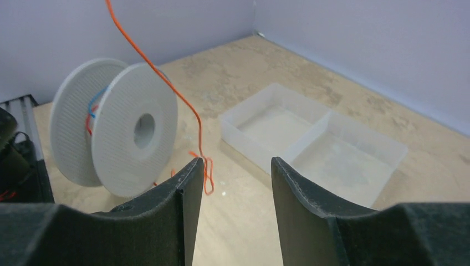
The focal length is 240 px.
### Does the TCP fall short of the perforated disc near [92, 76] after 40 centimetres along its heading? Answer yes or no.
no

### What lateral offset separates the spool near [118, 159] from the gripper's fingertips (cm)?
My estimate is 15.7 centimetres left.

### Looking at this photo, what's the depth of the spool near [118, 159] (cm)?
Its depth is about 31.4 centimetres.

### Which side of the fingers is the perforated disc near [92, 76] on, and how far over (cm)?
19.9 centimetres left, approximately.

